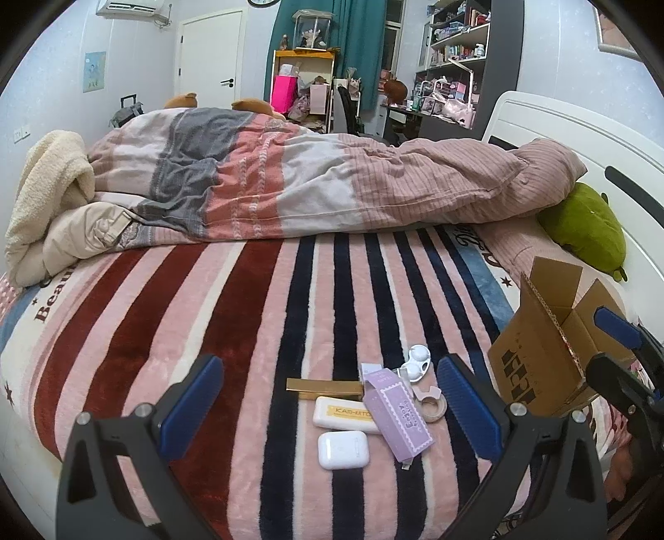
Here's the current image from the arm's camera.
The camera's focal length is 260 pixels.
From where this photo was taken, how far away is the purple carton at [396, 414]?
Approx. 22.2 centimetres
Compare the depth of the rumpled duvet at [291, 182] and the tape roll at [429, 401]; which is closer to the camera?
The tape roll
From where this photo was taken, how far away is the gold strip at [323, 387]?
Approx. 26.7 centimetres
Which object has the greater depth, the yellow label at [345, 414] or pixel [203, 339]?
Pixel [203, 339]
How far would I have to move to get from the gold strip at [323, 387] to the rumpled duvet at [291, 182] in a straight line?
Approx. 38.8 centimetres
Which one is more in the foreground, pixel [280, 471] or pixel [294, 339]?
Pixel [280, 471]
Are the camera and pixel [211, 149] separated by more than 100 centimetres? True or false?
False
